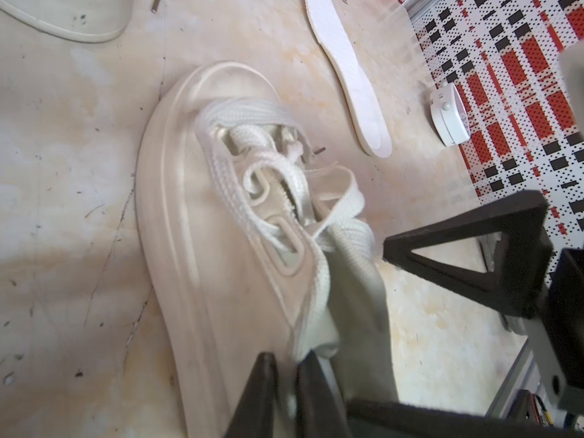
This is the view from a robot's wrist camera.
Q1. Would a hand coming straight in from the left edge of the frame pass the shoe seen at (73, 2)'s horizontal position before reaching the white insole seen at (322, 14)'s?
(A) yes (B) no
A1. (A)

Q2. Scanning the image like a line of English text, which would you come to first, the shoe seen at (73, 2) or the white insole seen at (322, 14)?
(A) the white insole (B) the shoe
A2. (B)

